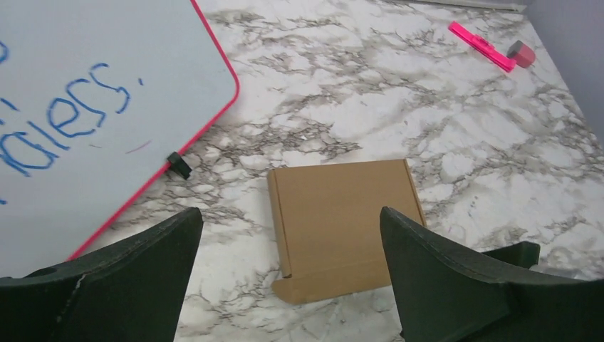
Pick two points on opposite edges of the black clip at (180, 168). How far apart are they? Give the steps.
True span ≈ 3.2 cm
Opposite edges: (168, 156), (189, 176)
Span in pixels = √((189 − 168)² + (176 − 156)²) = 29 px
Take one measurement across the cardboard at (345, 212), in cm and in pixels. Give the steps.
True span ≈ 16.0 cm
Opposite edges: (342, 164), (351, 292)
Span in pixels = √((351 − 342)² + (292 − 164)²) = 128 px
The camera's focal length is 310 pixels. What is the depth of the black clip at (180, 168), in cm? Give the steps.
Distance = focal length × true span ÷ span in pixels = 310 × 3.2 ÷ 29 = 34.2 cm
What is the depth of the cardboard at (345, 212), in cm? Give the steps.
Distance = focal length × true span ÷ span in pixels = 310 × 16.0 ÷ 128 = 38.8 cm
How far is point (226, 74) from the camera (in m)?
0.39
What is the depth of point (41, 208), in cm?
27.5
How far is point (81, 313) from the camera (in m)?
0.07
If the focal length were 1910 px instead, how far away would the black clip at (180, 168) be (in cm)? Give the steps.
Distance = focal length × true span ÷ span in pixels = 1910 × 3.2 ÷ 29 = 210.8 cm
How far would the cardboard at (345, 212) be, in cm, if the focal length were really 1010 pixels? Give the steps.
Distance = focal length × true span ÷ span in pixels = 1010 × 16.0 ÷ 128 = 126.2 cm
